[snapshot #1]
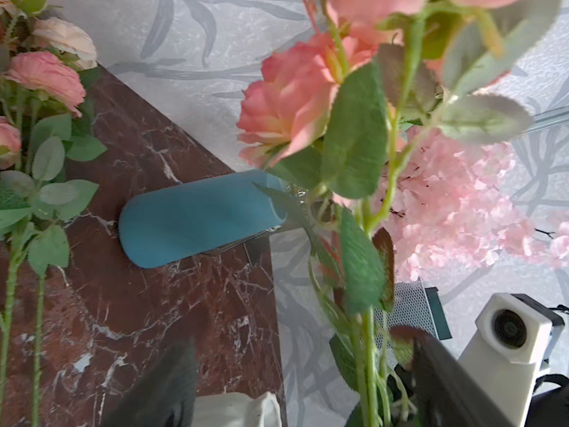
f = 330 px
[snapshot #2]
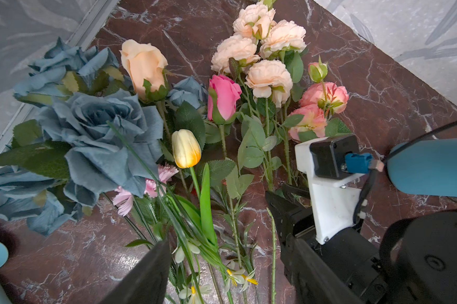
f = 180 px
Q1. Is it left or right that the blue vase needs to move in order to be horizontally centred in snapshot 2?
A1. left

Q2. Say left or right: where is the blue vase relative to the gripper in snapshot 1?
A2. left

